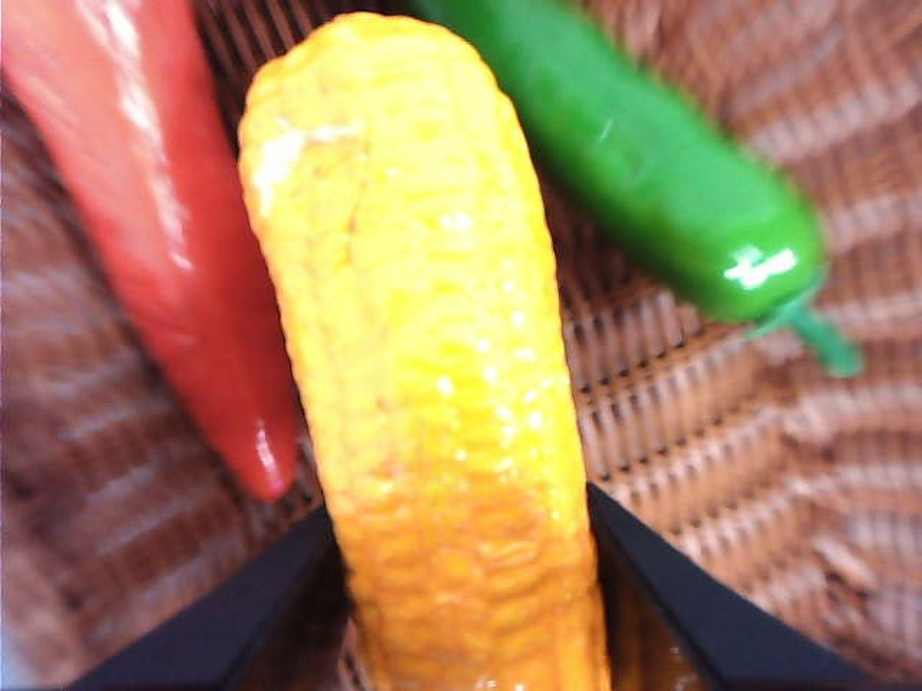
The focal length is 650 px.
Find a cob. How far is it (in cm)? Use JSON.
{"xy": [432, 360], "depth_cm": 8.0}
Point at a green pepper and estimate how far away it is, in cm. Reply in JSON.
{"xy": [647, 160], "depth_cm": 13.5}
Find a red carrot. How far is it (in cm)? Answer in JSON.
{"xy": [160, 246], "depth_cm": 12.9}
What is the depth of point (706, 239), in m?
0.136
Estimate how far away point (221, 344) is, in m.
0.136
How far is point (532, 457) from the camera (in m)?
0.083
